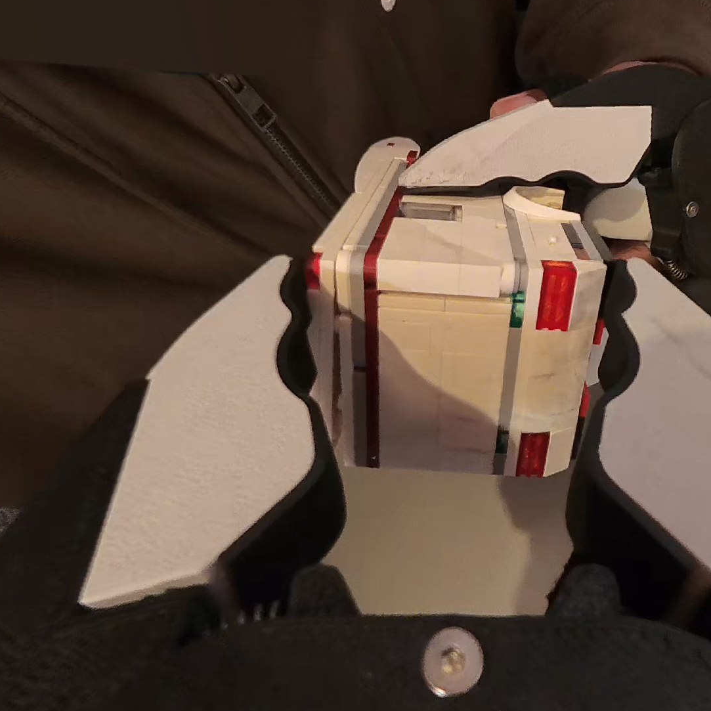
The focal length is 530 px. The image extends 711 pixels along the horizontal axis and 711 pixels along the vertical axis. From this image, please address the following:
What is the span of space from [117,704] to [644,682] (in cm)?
4.7

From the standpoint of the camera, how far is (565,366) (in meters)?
0.131

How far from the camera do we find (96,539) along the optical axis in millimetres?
75

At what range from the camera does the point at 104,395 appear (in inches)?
11.83

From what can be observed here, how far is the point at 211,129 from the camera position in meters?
0.259

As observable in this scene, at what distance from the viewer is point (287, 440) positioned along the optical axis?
8.3 centimetres

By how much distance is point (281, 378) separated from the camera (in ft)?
0.310

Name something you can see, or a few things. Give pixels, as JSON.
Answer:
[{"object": "brown zip-up jacket", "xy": [243, 6]}]

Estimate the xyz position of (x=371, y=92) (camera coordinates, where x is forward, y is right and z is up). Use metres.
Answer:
(0.277, 0.009, 0.145)

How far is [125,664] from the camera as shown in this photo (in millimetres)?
63

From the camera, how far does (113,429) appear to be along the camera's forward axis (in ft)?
0.296

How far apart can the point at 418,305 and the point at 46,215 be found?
0.662 ft

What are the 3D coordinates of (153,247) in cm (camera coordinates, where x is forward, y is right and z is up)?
(28.1, -9.5, 5.6)

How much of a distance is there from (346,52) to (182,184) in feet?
0.345
